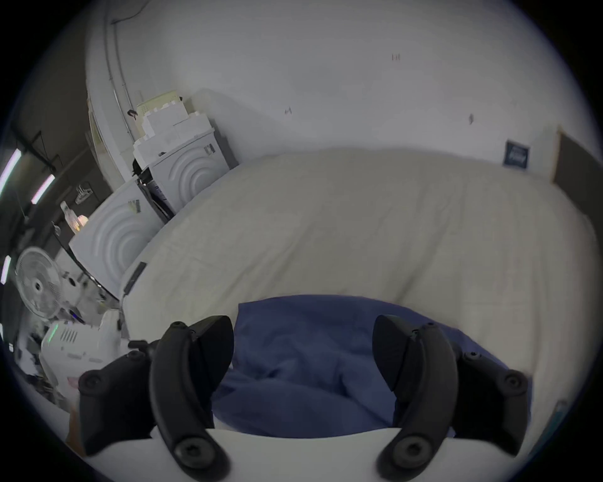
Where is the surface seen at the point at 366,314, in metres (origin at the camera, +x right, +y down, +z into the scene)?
(0.094, 0.106, 0.233)

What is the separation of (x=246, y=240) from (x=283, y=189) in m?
0.252

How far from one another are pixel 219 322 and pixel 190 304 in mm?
349

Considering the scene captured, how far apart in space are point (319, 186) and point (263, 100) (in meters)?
0.817

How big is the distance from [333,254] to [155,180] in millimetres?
1086

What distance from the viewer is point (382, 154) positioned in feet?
2.171

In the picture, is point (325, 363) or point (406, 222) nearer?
point (325, 363)

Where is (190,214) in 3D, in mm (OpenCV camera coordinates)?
(-528, -127, 741)

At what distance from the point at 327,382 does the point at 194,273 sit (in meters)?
0.414

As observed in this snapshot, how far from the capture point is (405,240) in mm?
305

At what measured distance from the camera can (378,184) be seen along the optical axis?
479 mm

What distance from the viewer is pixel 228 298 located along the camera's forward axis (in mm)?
332

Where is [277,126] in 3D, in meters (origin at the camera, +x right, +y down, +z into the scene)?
(-0.149, -0.723, 0.971)

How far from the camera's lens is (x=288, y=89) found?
0.759 m

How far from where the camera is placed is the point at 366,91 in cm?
61.6

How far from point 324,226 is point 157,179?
1034mm

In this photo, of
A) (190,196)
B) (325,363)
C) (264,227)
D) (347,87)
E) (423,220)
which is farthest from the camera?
(190,196)

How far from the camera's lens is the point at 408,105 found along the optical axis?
569mm

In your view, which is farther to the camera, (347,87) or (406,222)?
(347,87)

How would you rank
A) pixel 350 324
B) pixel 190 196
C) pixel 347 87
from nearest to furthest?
pixel 350 324
pixel 347 87
pixel 190 196

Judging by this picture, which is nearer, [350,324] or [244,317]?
[350,324]

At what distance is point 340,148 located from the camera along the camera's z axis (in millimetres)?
840

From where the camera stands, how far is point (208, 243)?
0.503 m
